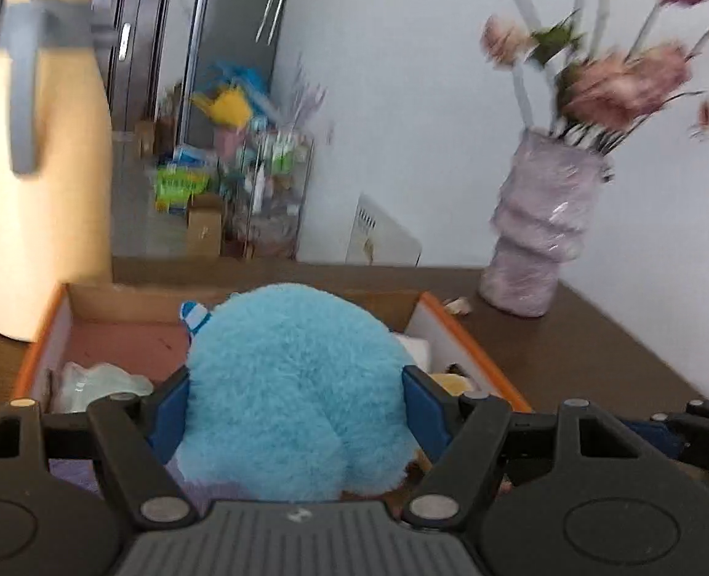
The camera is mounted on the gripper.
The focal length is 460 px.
I wonder if the surface at [295, 431] is further away from the camera than the surface at [482, 16].
No.
distance from camera to the surface at [53, 148]?
27.8 cm, roughly.
Give me the direct distance from the surface at [348, 14] to the surface at [382, 220].
Close to 94.9 cm.
